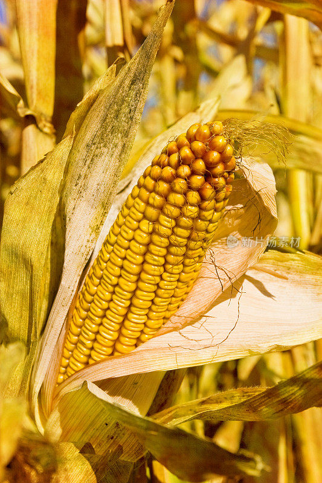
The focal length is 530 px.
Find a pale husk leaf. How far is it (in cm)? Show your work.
Pixel: (205, 281)
Edges: (63, 392), (273, 182)
Size in pixels = √((273 − 63)² + (392 − 182)²) = 297 px
True size ≈ 17.6 cm
Depth = focal length × true size / size in pixels = 530 × 17.6 / 297 = 31.4 cm
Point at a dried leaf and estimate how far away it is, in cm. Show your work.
Pixel: (147, 159)
Edges: (90, 262), (215, 97)
Size in pixels = √((215 − 90)² + (262 − 97)²) = 207 px
True size ≈ 13.5 cm
Depth = focal length × true size / size in pixels = 530 × 13.5 / 207 = 34.6 cm
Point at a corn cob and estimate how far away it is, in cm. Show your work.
Pixel: (152, 248)
Edges: (60, 382), (221, 123)
Size in pixels = √((221 − 60)² + (382 − 123)²) = 305 px
True size ≈ 16.5 cm
Depth = focal length × true size / size in pixels = 530 × 16.5 / 305 = 28.7 cm
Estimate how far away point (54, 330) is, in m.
0.30
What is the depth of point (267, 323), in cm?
31.3
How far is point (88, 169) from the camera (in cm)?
28.2
